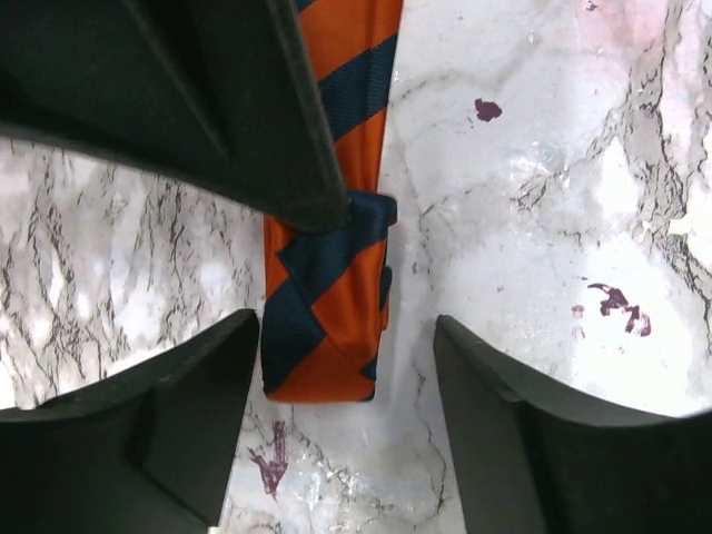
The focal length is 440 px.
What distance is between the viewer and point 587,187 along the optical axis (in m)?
0.149

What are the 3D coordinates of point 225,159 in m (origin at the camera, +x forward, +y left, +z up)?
(0.099, 0.030, 0.026)

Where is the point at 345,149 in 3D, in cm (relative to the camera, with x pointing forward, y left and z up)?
(14.8, 0.5, 4.2)

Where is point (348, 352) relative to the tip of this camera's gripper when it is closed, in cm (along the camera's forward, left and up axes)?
(-2.5, -0.3, -0.4)

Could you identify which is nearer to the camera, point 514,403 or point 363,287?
point 514,403

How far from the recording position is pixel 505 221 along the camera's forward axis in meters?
0.152

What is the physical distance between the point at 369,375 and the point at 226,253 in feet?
0.236

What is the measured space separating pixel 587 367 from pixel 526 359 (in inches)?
0.82

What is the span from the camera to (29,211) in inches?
6.59

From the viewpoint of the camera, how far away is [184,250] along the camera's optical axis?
0.531ft

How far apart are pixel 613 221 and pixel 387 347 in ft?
0.293

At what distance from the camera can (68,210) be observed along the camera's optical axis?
166 mm

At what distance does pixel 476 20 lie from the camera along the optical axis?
0.152m

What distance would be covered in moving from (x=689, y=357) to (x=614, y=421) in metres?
0.114

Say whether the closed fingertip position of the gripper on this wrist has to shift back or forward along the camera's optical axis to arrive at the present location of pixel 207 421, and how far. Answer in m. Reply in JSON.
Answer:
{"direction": "back", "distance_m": 0.047}

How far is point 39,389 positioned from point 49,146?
0.125 m

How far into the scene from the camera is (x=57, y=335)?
0.166m

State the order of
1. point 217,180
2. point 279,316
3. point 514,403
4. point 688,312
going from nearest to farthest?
point 514,403 → point 217,180 → point 279,316 → point 688,312

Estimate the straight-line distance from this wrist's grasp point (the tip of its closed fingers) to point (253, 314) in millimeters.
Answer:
30

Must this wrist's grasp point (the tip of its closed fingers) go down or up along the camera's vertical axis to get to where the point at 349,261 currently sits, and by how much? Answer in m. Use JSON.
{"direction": "up", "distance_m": 0.022}

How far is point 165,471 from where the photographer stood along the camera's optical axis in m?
0.081

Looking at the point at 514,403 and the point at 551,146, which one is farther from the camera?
the point at 551,146

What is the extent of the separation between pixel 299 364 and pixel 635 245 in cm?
11.9

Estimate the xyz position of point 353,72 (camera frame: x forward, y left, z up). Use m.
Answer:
(0.147, 0.002, 0.068)

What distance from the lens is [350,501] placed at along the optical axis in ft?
0.513

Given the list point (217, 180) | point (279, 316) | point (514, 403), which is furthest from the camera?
point (279, 316)
